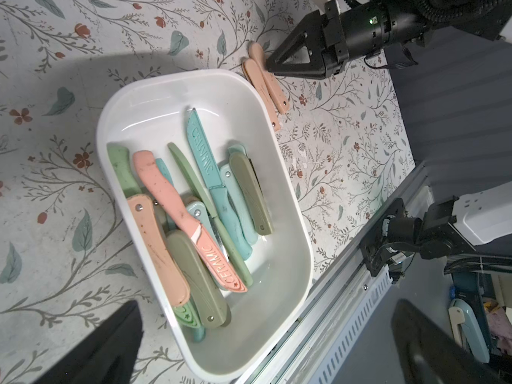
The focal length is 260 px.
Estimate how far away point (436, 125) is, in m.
0.673
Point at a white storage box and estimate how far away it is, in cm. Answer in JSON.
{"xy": [142, 121], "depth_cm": 25.2}
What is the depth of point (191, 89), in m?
0.248
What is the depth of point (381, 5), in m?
0.308
